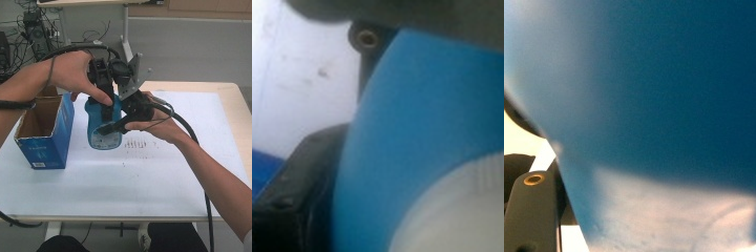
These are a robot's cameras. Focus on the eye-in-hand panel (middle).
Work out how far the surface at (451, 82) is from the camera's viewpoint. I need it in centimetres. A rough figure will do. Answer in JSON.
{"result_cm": 8}

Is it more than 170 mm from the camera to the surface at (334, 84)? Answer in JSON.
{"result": true}

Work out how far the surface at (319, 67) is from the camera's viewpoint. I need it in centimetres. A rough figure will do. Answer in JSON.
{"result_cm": 35}

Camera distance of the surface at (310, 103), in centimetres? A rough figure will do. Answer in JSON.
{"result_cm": 36}

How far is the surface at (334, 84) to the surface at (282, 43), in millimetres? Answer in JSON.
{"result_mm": 46}

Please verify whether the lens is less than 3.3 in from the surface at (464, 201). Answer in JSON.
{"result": true}

